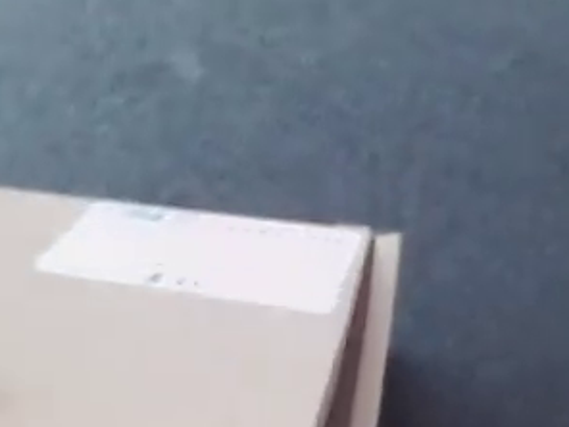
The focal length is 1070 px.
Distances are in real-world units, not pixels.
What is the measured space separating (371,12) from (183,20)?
7.3cm

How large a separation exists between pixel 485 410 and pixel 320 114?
12.3 centimetres

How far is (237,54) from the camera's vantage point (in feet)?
1.301

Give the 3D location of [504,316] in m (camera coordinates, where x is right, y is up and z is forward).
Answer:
(0.073, -0.035, 0.346)

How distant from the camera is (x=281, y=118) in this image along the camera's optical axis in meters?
0.383

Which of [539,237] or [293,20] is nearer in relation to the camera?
[539,237]

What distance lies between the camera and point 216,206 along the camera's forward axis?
37.0 centimetres

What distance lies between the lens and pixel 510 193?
36.5cm

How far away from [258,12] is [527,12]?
10.4 centimetres

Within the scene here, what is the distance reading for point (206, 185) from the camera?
1.224ft

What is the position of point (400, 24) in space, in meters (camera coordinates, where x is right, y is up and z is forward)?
(0.044, 0.072, 0.399)

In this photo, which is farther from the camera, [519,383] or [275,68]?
[275,68]

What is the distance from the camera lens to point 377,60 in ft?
1.285

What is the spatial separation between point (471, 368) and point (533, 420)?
0.089 ft

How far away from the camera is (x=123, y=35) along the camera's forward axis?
403 mm

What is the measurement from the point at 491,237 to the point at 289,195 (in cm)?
7.1

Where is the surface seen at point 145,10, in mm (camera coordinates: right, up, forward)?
(-55, 79, 408)

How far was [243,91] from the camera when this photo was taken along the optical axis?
1.277 feet

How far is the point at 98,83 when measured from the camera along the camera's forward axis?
39.4 cm

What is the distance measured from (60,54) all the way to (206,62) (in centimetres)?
5.8
